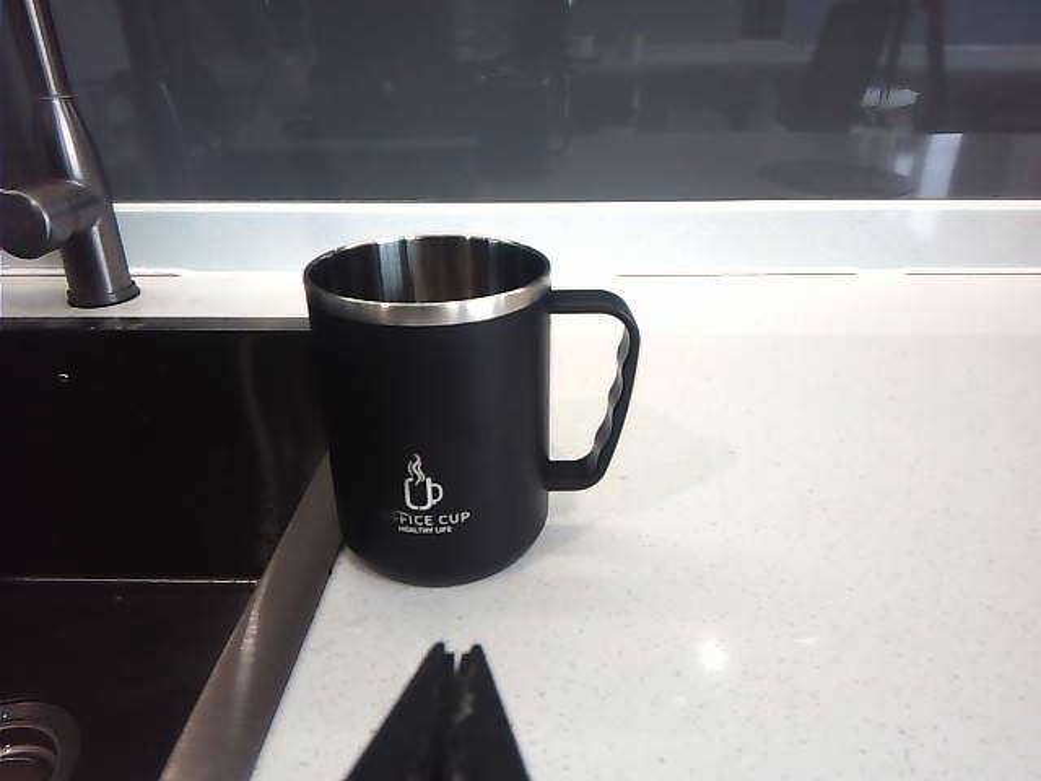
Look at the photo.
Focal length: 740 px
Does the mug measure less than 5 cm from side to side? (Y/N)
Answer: N.
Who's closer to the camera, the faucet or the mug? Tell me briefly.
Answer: It looks like the mug is nearer.
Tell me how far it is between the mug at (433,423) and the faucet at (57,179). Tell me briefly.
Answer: I get 42.3 cm.
